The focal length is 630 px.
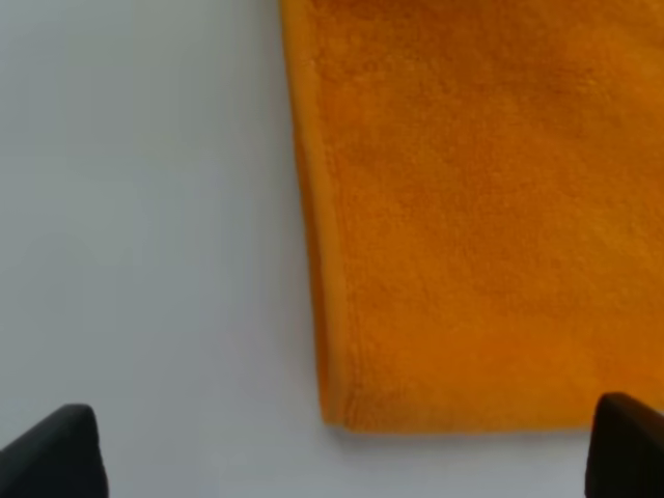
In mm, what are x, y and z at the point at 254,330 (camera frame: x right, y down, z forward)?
(-24, 24, 187)

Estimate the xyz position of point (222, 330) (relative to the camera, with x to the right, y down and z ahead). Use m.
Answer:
(-0.033, 0.023, 0.186)

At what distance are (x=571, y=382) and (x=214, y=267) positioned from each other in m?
0.112

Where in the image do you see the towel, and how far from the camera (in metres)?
(467, 209), 0.183 metres

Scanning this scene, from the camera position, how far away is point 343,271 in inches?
6.94

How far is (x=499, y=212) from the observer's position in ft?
0.602

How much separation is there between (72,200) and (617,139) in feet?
0.505

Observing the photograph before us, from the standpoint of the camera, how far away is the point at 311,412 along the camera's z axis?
196 mm

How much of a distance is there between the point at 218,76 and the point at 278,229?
44 millimetres

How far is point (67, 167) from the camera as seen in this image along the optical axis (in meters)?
0.171

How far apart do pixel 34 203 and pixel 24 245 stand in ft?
0.041

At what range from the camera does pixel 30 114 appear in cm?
16.6

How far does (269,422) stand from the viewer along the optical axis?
195mm

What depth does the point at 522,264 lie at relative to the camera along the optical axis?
188 millimetres

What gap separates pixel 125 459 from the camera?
191mm
